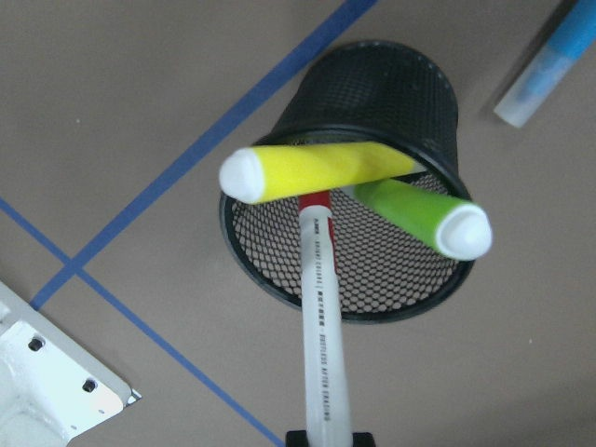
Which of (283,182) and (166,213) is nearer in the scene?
(283,182)

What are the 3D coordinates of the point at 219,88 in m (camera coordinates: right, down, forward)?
(-0.043, -0.075, 0.238)

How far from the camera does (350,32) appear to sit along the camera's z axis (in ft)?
0.683

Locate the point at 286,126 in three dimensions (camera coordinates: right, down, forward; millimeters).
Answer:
(-4, -34, 147)

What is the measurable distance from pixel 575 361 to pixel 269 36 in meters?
0.271

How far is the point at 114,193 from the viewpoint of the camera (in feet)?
0.958

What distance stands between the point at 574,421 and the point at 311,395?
27.5 centimetres

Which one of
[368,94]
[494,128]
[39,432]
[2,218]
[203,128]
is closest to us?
[368,94]

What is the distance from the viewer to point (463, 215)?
0.105 meters

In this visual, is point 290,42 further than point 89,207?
No

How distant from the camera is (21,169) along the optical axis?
11.82 inches

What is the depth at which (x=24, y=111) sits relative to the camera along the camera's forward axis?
0.902 feet

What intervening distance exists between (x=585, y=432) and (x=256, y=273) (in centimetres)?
28.2

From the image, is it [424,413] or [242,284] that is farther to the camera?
[424,413]

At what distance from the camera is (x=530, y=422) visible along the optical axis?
312 mm

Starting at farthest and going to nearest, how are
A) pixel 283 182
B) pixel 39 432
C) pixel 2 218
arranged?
pixel 39 432 > pixel 2 218 > pixel 283 182

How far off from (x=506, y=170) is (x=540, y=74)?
0.168 feet

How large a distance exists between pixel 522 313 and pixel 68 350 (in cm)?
36.6

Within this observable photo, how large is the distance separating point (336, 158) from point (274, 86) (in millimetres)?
115

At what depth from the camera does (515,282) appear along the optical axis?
0.257 m

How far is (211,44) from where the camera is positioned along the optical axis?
0.227 metres

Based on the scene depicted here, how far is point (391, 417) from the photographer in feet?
1.128

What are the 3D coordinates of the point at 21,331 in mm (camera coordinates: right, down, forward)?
(-241, 93, 375)
